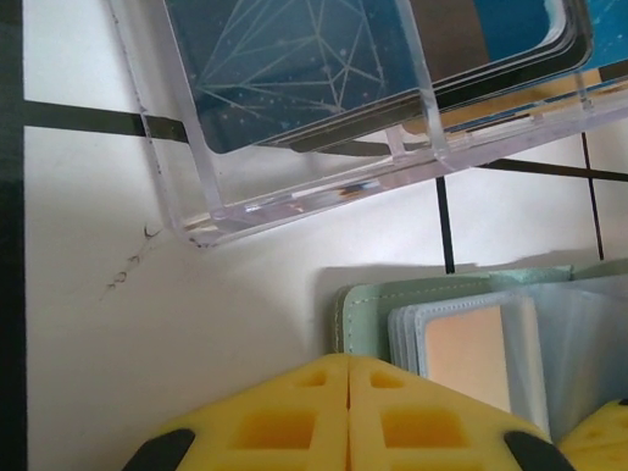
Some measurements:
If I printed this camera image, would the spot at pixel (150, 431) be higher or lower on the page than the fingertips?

Lower

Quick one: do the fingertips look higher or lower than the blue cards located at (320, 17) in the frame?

Lower

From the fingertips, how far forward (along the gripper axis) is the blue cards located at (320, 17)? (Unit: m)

0.005 m

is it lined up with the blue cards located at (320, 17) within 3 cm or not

No

